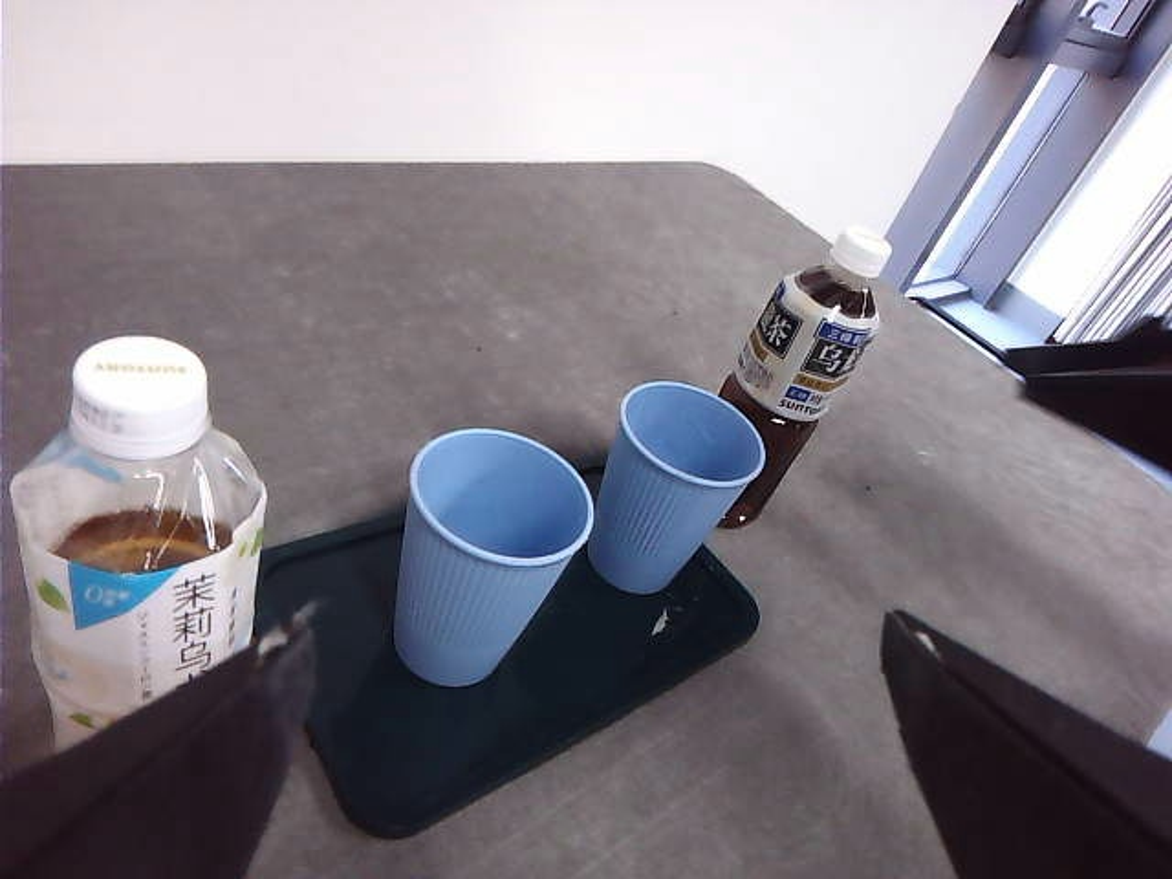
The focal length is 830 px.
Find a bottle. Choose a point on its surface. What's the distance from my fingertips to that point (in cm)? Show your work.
Where the fingertips would meet: pixel (606, 641), depth ≈ 12.3 cm
Bottle: pixel (812, 334), depth ≈ 47.2 cm
Forward = object depth - fingertip depth = 47.2 - 12.3 = 34.9 cm
Right of the fingertips ≈ 11.9 cm
Down from the fingertips ≈ -9.1 cm
Straight-line distance = sqrt(forward^2 + right^2 + down^2) = sqrt(34.9^2 + 11.9^2 + (-9.1)^2) = 38.0 cm
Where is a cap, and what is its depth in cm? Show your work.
Pixel: (140, 385)
Edge pixels: (140, 337), (140, 458)
Span in the image = 458 - 337 = 121 px
Physical span ≈ 3.3 cm
Distance from the camera = focal length * physical span / span in the image = 830 * 3.3 / 121 = 22.6 cm
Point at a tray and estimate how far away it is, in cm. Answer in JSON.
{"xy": [409, 749], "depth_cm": 38.1}
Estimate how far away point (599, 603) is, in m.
0.487
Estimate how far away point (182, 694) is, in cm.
9.8
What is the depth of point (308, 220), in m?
0.709
